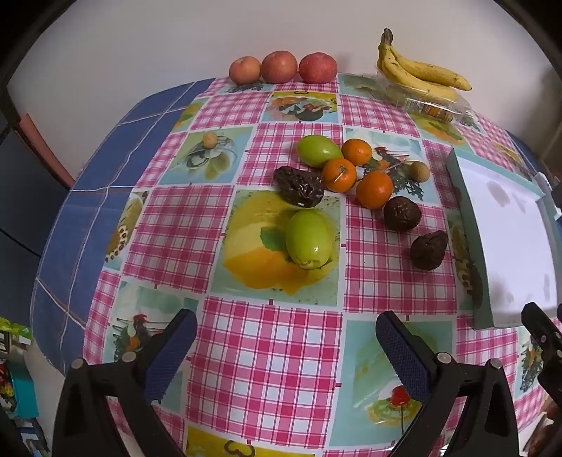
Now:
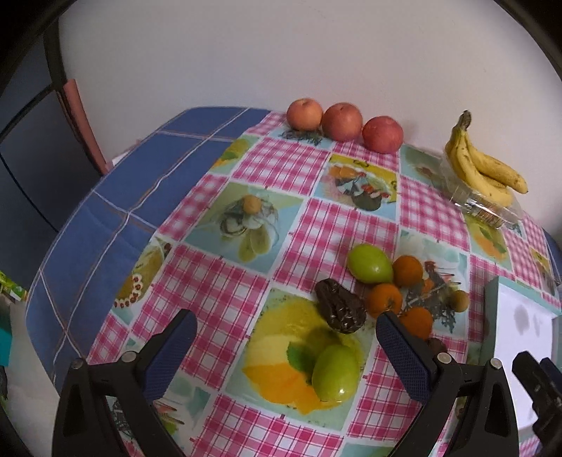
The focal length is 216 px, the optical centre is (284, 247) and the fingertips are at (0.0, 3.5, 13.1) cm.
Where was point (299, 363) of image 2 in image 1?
[274, 243]
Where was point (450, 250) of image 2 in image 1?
[398, 137]
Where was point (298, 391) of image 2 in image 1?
[279, 270]
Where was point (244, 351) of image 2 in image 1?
[221, 247]
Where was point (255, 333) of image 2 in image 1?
[229, 230]
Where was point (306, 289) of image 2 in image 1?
[267, 183]
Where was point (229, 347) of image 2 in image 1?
[208, 249]
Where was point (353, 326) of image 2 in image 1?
[313, 191]
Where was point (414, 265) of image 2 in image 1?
[359, 143]
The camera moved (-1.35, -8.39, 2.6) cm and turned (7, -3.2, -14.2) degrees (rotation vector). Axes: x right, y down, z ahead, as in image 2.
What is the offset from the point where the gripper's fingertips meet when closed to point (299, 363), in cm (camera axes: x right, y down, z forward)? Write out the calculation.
In image 1: (274, 243)
Lens distortion: too large to triangulate
Estimated depth ~ 17.5 cm
Right of the camera ~ 1.4 cm
Down from the camera ~ 10.4 cm
Offset = (right, down, depth) - fingertips = (1.4, 10.4, 17.5) - (0.0, 3.5, 13.1) = (1.4, 6.9, 4.4) cm
Would closing now pinch that exact spot? no
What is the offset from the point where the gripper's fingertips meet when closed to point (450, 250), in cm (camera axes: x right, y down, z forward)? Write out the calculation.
In image 1: (398, 137)
Lens distortion: too large to triangulate
Estimated depth ~ 22.7 cm
Right of the camera ~ 22.1 cm
Down from the camera ~ 0.4 cm
Offset = (right, down, depth) - fingertips = (22.1, 0.4, 22.7) - (0.0, 3.5, 13.1) = (22.1, -3.1, 9.6) cm
Would closing now pinch that exact spot? no
